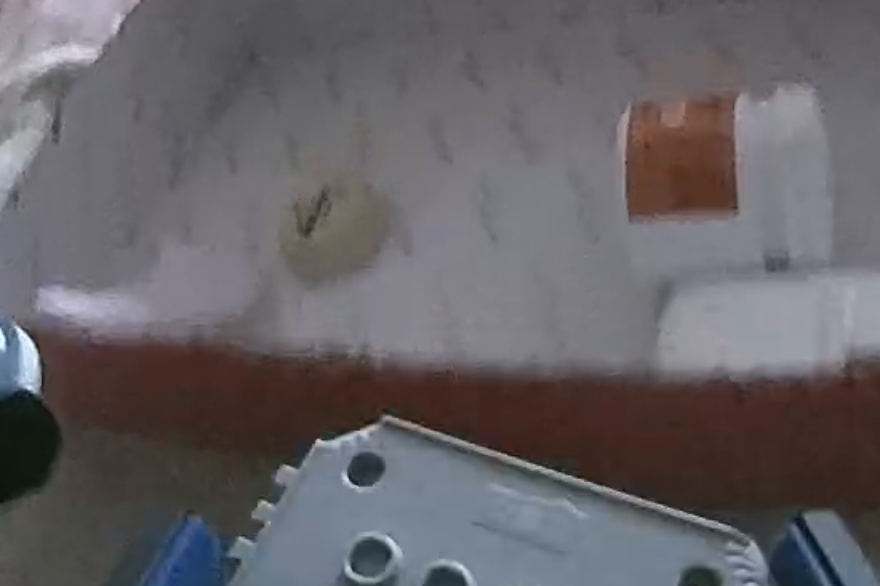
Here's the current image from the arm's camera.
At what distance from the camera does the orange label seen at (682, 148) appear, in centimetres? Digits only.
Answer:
19.6
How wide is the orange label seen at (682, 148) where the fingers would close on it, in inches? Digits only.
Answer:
0.9
